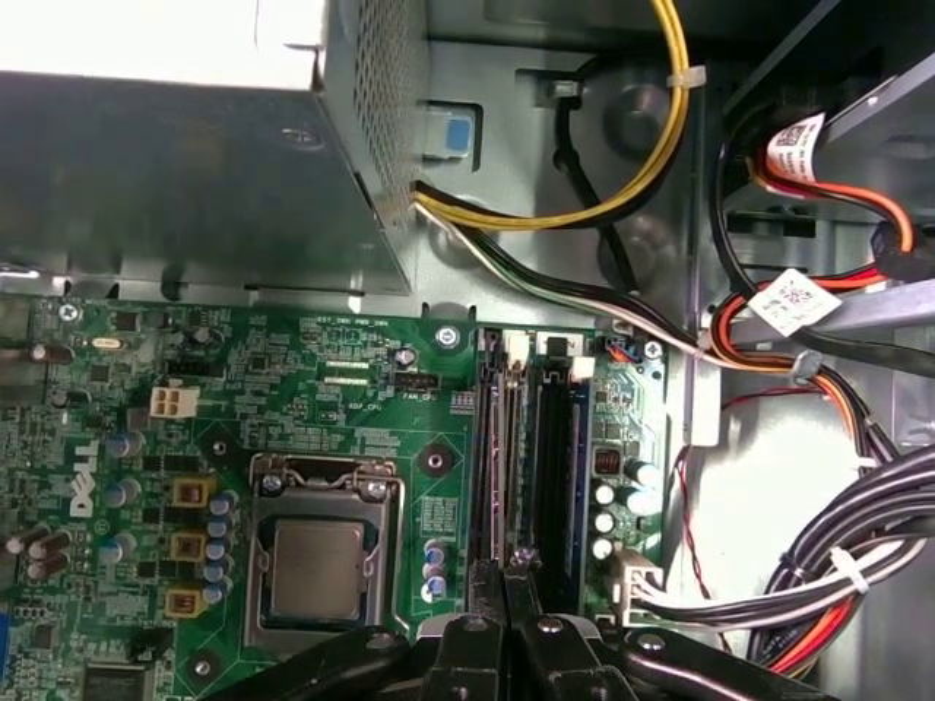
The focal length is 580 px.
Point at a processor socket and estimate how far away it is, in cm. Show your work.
Location: (313, 562)
Endpoints: (317, 520), (317, 622)
Size in the image = 622 - 520 = 102 px
Actual size ≈ 3.4 cm
Distance from the camera = focal length × actual size / size in the image = 580 × 3.4 / 102 = 19.3 cm
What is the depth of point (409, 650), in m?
0.098
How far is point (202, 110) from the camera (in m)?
0.070
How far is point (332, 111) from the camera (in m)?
0.071
